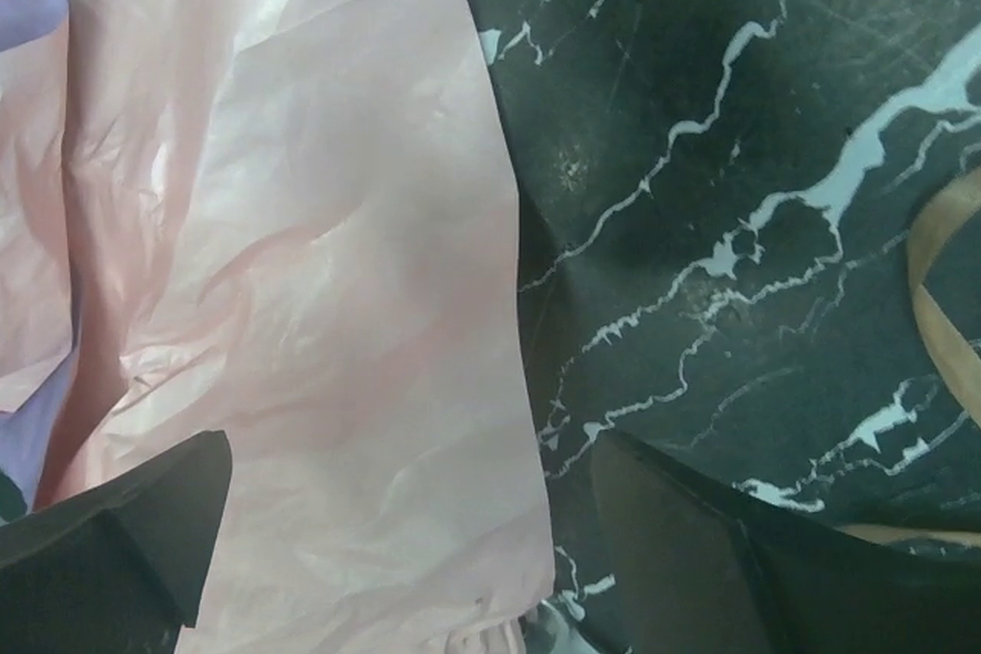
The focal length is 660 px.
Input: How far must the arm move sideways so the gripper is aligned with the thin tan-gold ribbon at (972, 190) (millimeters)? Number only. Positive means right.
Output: +129
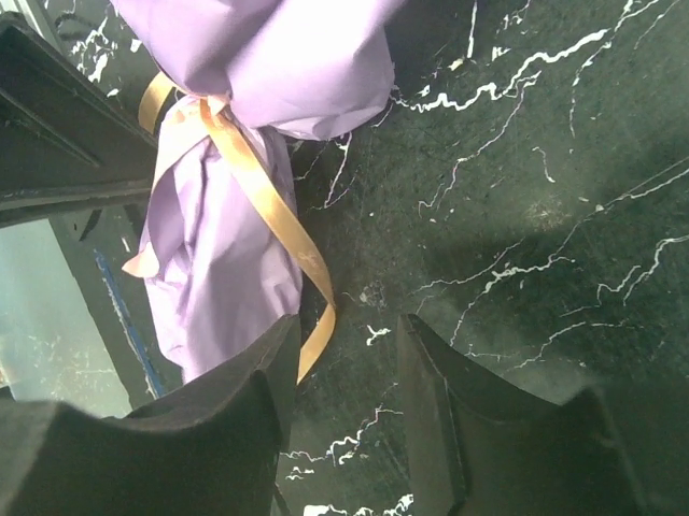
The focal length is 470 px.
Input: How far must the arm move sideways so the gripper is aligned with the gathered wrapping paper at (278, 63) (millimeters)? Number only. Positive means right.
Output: -19
